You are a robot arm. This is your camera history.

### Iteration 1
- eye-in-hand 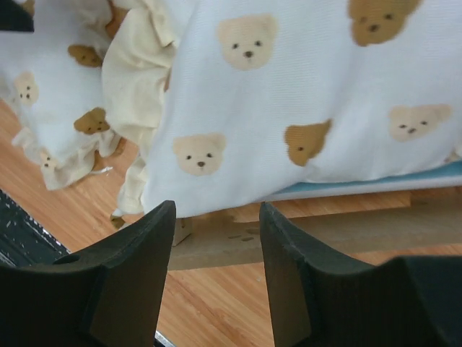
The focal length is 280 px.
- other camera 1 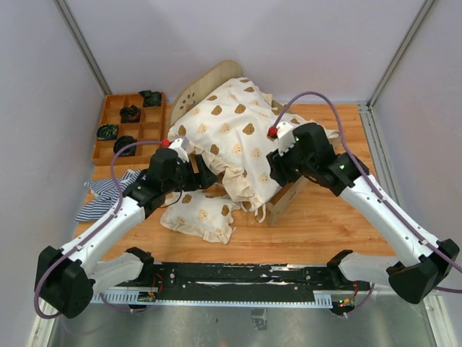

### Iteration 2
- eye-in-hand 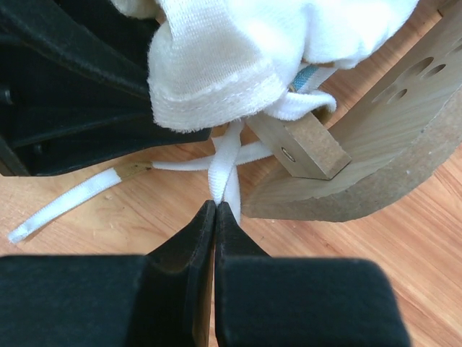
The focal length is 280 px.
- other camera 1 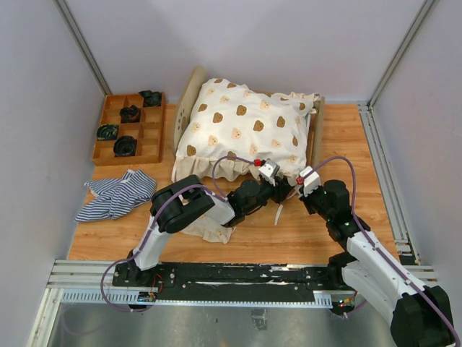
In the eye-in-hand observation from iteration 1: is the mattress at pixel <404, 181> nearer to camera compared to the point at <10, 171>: yes
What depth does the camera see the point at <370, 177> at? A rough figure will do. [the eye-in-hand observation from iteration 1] roughly 209 mm
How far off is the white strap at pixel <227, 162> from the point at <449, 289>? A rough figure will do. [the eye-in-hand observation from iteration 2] roughly 266 mm
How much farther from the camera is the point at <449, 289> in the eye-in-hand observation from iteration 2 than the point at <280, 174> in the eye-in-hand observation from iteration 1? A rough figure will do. 56 mm
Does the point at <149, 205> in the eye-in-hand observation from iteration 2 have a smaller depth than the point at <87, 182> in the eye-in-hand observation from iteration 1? yes
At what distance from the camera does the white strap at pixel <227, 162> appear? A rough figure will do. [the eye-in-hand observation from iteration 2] roughly 144 mm
